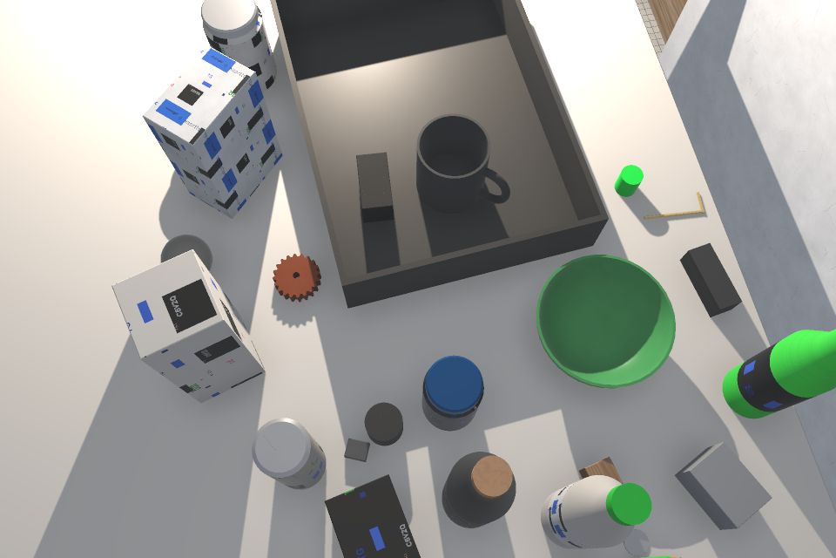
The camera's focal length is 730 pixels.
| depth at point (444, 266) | 798mm. |
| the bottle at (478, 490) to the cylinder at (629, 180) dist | 466mm. |
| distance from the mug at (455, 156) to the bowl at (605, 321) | 270mm. |
